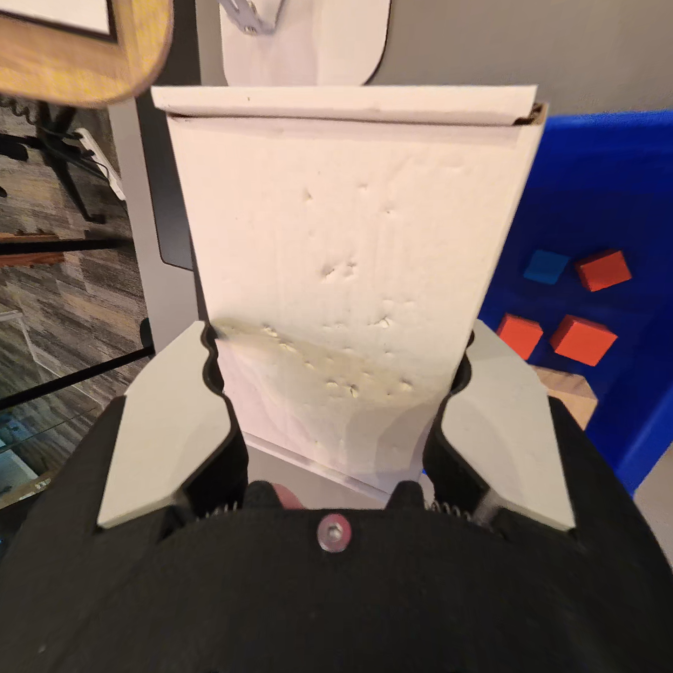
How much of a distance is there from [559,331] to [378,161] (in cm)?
22.3

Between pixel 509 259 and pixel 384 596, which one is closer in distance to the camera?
pixel 384 596

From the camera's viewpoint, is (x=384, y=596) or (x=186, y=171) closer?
(x=384, y=596)

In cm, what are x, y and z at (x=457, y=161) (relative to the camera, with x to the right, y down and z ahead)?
(2.8, -4.0, 6.5)

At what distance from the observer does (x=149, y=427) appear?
0.236 feet

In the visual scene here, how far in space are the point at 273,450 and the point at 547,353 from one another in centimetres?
23.1

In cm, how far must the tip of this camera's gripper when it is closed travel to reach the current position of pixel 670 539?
34.8

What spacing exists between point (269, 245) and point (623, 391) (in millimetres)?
270

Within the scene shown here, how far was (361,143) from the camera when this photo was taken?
70 mm

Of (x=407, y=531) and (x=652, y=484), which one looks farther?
(x=652, y=484)

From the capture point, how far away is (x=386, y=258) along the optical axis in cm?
8.2

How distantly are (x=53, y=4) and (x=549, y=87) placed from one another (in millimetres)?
262

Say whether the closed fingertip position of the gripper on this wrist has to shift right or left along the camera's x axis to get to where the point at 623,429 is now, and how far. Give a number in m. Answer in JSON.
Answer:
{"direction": "right", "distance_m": 0.201}

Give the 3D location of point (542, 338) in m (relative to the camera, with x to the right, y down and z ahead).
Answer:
(0.170, 0.002, 0.233)

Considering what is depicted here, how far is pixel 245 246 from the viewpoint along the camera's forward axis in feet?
0.319

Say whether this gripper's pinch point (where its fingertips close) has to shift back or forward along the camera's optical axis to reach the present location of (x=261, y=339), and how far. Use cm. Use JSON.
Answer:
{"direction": "back", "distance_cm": 2.7}

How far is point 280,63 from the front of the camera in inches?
10.02

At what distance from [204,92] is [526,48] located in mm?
228

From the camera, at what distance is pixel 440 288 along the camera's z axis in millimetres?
80

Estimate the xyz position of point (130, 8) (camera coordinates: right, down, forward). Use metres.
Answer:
(-0.088, -0.140, 0.121)

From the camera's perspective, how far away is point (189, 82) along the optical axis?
0.309 metres

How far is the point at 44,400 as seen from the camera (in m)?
3.557

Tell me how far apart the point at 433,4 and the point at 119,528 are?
0.324 metres

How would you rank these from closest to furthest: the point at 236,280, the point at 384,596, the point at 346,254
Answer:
1. the point at 384,596
2. the point at 346,254
3. the point at 236,280

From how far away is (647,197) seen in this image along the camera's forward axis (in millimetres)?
179

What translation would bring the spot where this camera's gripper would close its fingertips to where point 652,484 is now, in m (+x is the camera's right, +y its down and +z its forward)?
(0.258, 0.132, 0.088)

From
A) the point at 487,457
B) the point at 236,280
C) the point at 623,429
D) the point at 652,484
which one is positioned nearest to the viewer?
the point at 487,457
